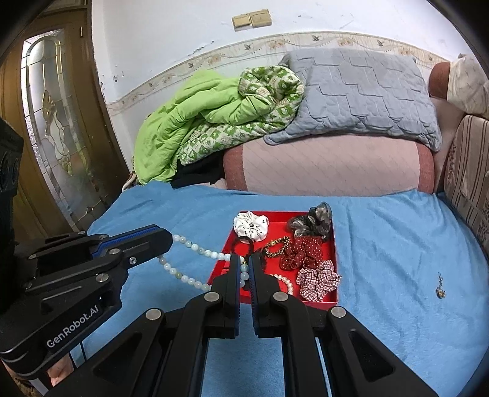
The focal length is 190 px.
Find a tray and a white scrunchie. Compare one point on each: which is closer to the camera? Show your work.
Tray: pixel (333, 244), depth: about 34.4 cm
White scrunchie: pixel (251, 225), depth: about 43.9 cm
Comparison: 34.4 < 43.9
Closer to the camera: tray
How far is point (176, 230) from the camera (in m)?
0.524
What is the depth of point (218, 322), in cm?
6.8
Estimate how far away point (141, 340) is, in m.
0.049
